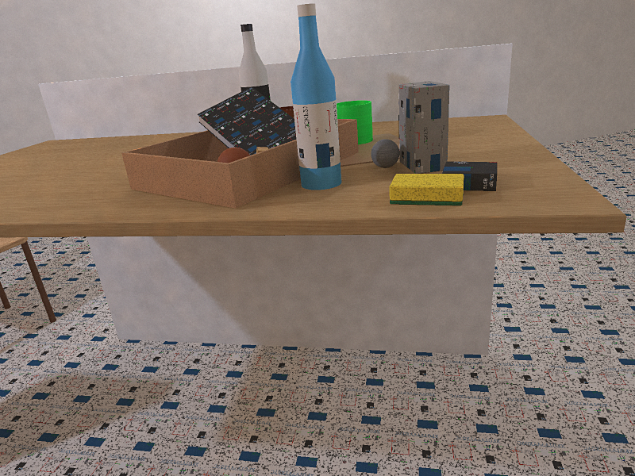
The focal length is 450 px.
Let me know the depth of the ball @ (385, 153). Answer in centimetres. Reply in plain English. From where the picture was taken, the ball @ (385, 153) is about 87.7 cm away.
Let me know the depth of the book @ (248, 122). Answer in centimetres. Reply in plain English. From where the picture was taken, the book @ (248, 122) is about 95.9 cm away.
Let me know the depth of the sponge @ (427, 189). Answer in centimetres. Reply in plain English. From where the picture was taken, the sponge @ (427, 189) is about 68.7 cm away.
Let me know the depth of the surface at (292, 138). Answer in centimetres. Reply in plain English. From where the picture was taken, the surface at (292, 138) is about 93.8 cm away.
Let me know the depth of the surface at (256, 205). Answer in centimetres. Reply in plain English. From where the picture was taken, the surface at (256, 205) is about 76.6 cm away.
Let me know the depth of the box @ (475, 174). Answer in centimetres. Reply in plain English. From where the picture was taken, the box @ (475, 174) is about 72.9 cm away.
